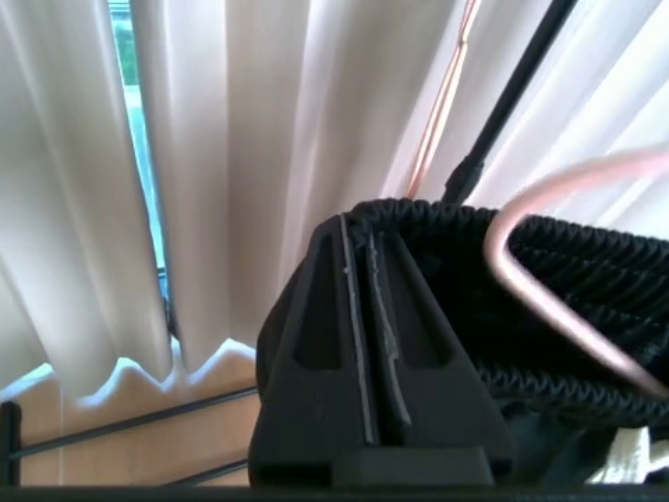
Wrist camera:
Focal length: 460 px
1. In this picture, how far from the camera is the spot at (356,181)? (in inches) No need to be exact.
34
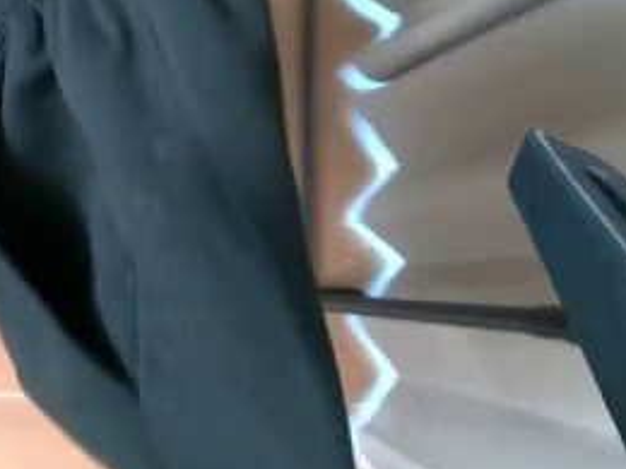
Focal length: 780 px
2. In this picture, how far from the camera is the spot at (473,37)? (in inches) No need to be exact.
44
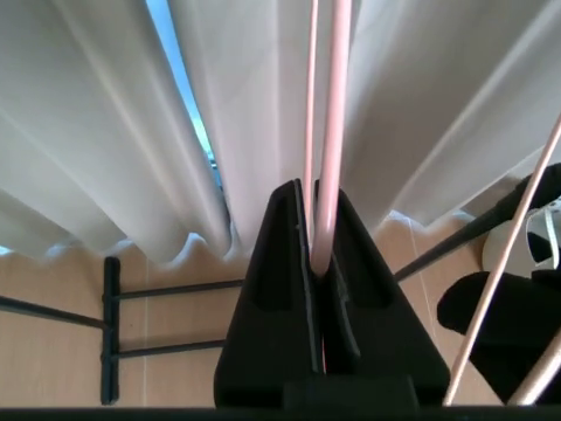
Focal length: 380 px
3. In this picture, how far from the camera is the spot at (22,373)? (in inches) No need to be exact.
41
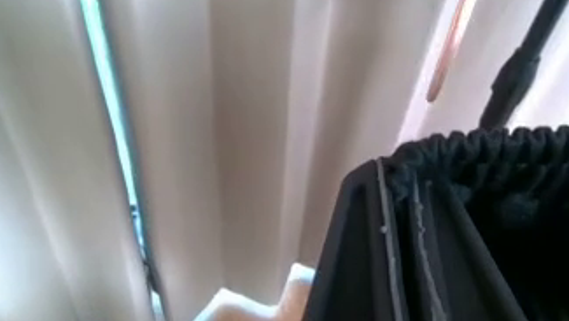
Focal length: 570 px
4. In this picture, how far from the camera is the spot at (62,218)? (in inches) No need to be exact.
36
